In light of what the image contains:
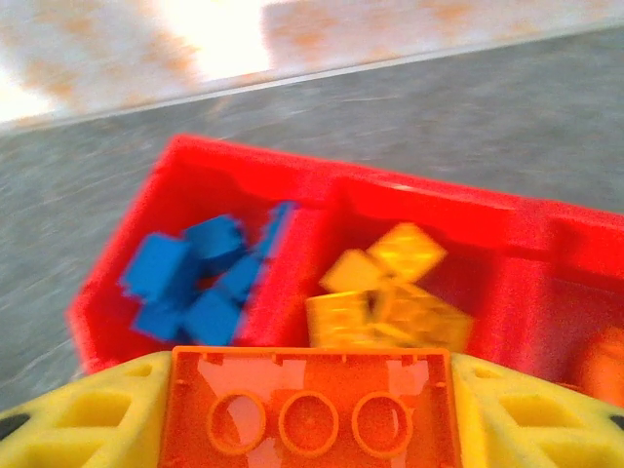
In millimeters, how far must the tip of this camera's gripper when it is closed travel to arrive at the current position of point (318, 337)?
144

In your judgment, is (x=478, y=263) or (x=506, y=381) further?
(x=478, y=263)

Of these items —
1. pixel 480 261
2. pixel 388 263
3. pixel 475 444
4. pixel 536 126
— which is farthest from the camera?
pixel 536 126

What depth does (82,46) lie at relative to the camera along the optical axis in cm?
38.3

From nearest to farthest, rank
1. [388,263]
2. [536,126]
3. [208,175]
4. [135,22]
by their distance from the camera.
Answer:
1. [388,263]
2. [208,175]
3. [536,126]
4. [135,22]

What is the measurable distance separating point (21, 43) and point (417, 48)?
40.1 centimetres

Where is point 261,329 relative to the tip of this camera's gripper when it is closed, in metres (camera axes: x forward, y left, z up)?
(0.109, 0.029, -0.017)

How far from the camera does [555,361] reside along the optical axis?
23.7 cm

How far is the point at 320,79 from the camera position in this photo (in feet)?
1.283

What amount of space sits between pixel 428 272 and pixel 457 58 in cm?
22.9

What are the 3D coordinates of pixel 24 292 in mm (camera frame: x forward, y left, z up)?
(338, 261, -56)

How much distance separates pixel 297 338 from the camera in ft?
0.764

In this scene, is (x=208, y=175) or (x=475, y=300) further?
(x=208, y=175)

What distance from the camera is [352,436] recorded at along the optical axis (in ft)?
0.250

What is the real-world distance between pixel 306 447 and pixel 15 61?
49.8 centimetres

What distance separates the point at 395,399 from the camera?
75 mm

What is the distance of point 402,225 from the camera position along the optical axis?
0.832 ft

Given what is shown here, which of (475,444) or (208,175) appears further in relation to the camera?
(208,175)

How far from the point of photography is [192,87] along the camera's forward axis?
1.390 feet

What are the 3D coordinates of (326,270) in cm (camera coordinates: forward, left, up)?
(26.0, -0.7, -2.7)

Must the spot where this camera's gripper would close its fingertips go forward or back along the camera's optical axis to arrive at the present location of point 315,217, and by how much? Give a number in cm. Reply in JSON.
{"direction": "forward", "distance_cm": 13.4}

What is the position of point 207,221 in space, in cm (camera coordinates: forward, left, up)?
(29.3, 8.4, 0.7)

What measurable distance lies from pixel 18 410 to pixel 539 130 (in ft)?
1.203

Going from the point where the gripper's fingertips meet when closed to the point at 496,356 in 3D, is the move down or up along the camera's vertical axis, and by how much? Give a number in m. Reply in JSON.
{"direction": "down", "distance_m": 0.023}

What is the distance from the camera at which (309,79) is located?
397 millimetres

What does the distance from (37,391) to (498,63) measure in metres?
0.488

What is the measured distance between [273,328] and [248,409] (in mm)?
125
